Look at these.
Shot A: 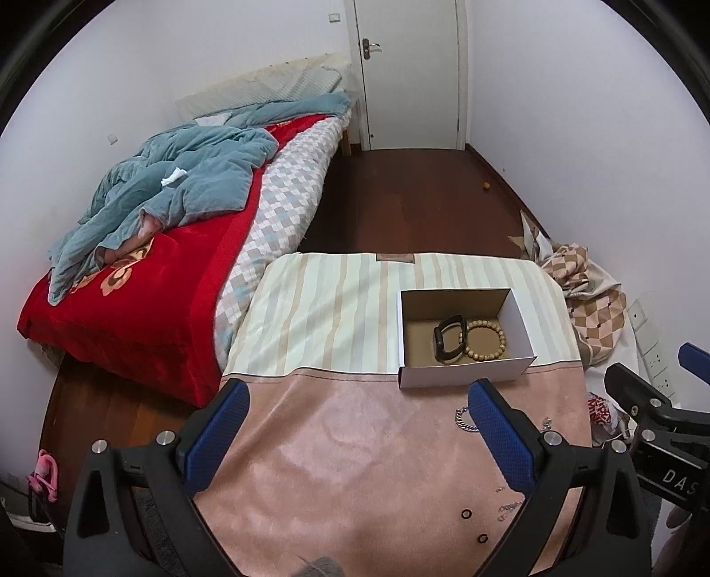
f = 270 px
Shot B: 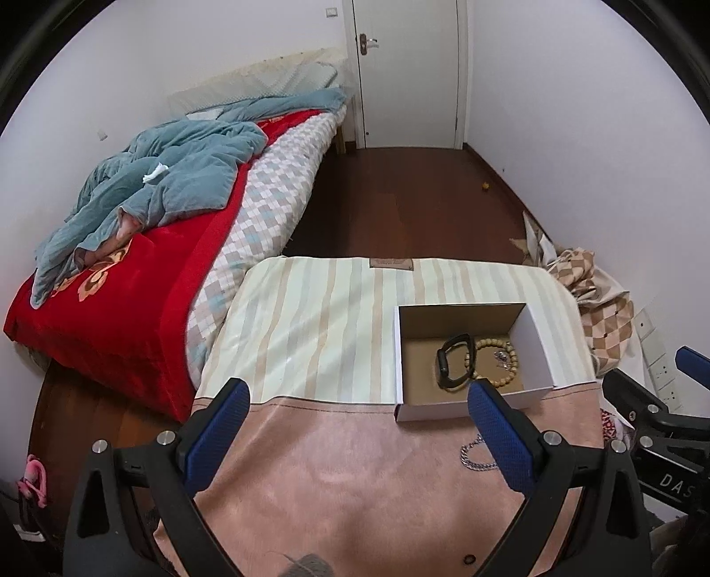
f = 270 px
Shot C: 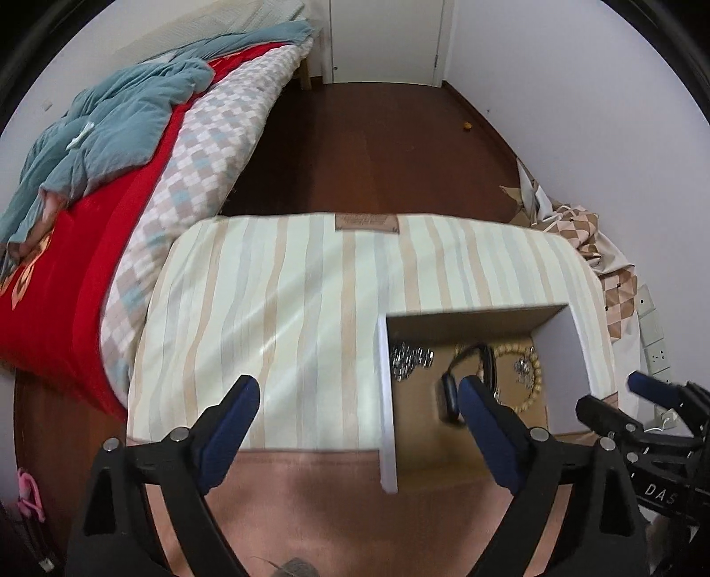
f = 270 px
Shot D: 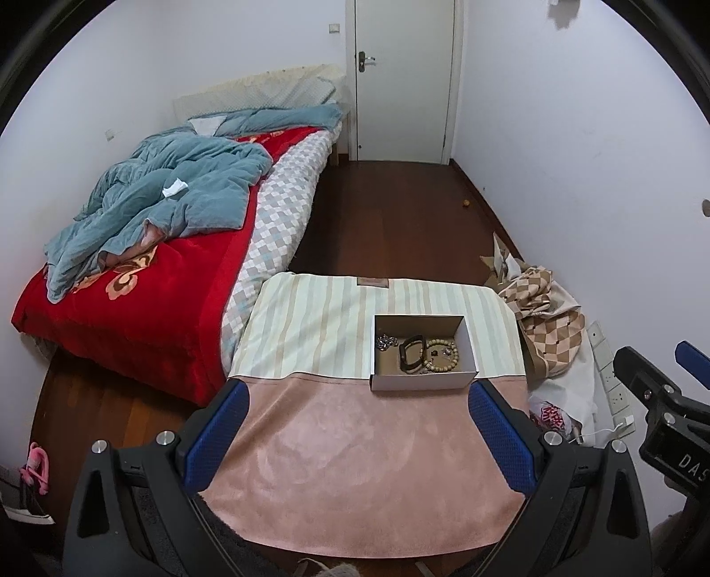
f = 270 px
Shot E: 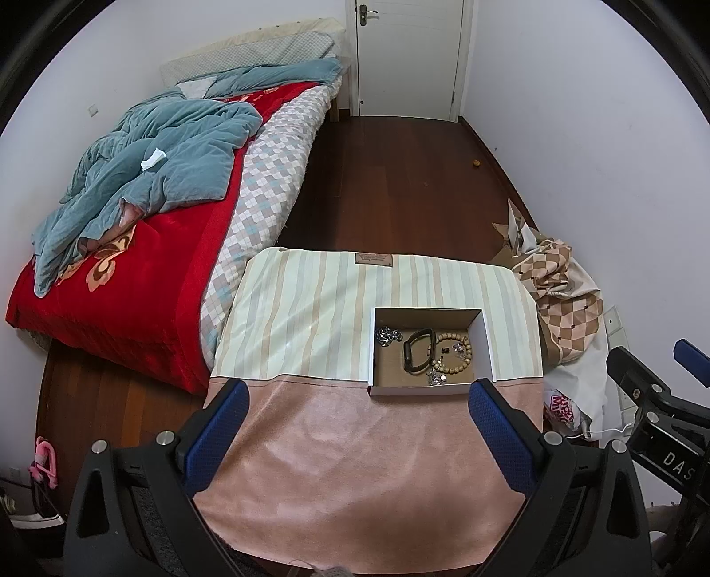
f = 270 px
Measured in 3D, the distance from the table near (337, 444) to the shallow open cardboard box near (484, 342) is 26.6cm.
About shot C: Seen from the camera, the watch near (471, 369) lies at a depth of 23.5cm.
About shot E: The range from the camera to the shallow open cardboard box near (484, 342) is 37.6cm.
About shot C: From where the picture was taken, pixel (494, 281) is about 27.9cm away.
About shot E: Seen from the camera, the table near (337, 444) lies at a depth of 36.3cm.
